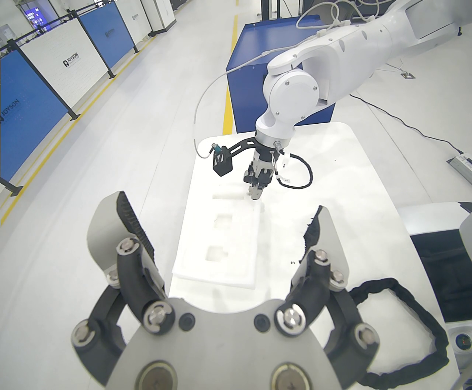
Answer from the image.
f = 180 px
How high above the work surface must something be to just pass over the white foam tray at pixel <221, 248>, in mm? 39mm
